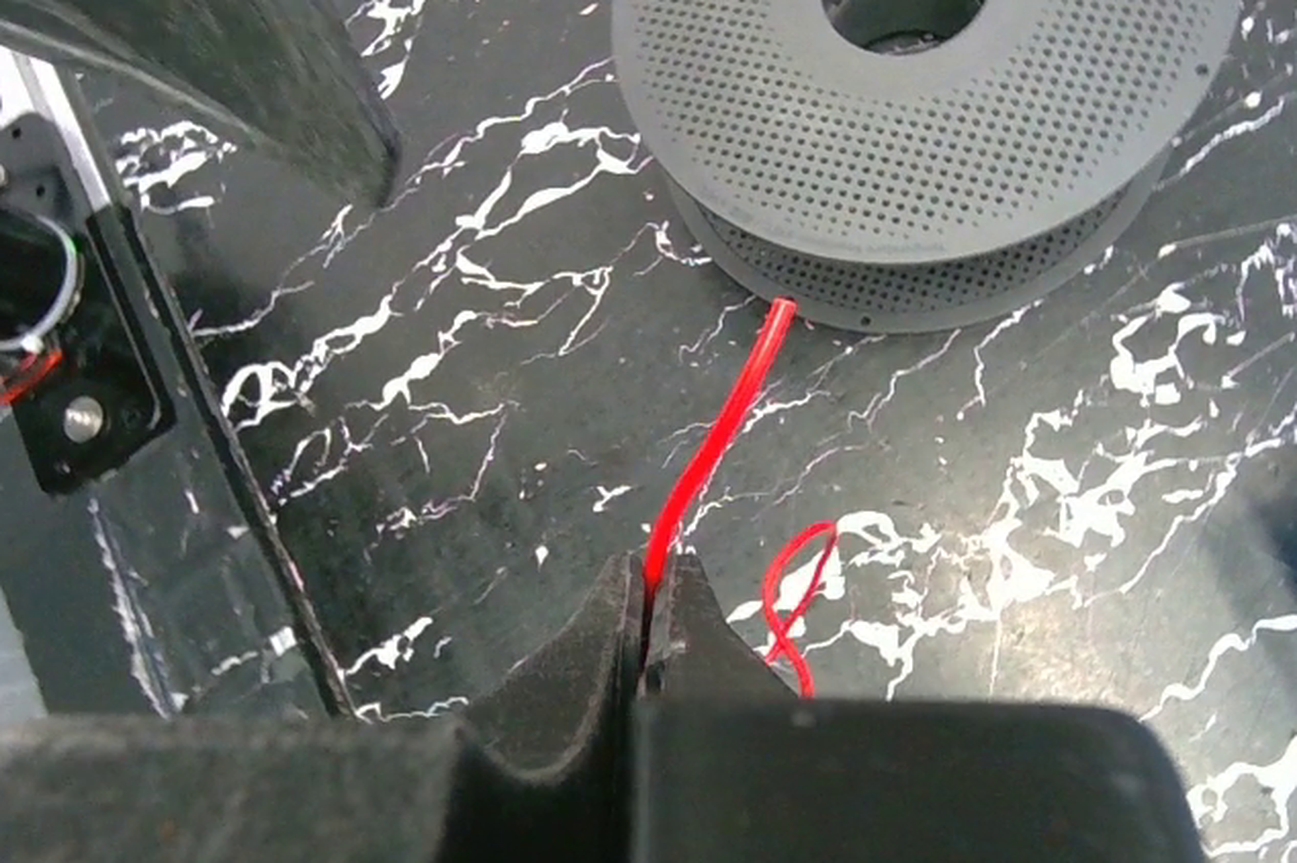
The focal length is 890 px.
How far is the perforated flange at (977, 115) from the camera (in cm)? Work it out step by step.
Real span ≈ 17.0 cm
Edge pixels: (633, 115), (1187, 115)
Apparent span = 1187 - 633 = 554 px
Depth = focal length * real span / apparent span = 890 * 17.0 / 554 = 27.3 cm
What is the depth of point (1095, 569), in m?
0.301
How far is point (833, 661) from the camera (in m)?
0.313
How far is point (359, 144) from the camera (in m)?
0.099
